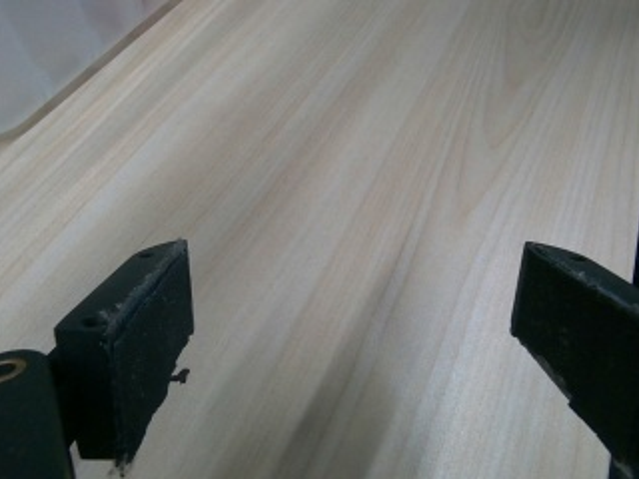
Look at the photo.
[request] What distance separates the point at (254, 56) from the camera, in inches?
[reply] In camera coordinates, the point at (254, 56) has a depth of 7.6 in.
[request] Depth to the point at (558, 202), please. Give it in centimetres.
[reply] The point at (558, 202) is at a depth of 18.0 cm.
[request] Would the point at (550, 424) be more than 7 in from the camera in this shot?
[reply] No
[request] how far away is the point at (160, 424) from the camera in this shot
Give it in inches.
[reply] Measured from the camera, the point at (160, 424) is 4.8 in away.
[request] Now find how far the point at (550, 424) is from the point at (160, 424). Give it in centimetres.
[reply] The real-world distance between the point at (160, 424) and the point at (550, 424) is approximately 12.0 cm.
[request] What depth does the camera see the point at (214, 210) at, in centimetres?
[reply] From where the picture was taken, the point at (214, 210) is about 15.5 cm away.
